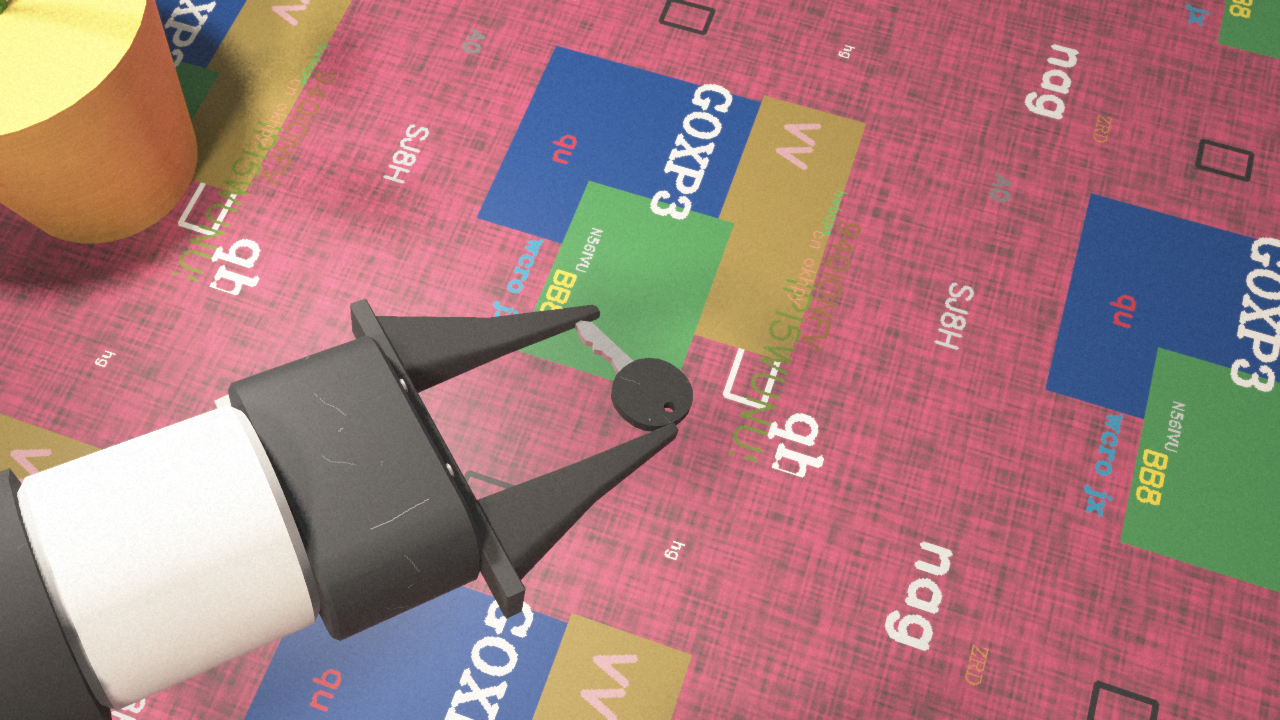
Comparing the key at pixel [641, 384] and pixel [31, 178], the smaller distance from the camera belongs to the key at pixel [641, 384].
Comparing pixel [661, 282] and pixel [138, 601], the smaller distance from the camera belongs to pixel [138, 601].
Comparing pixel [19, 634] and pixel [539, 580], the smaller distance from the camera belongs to pixel [19, 634].
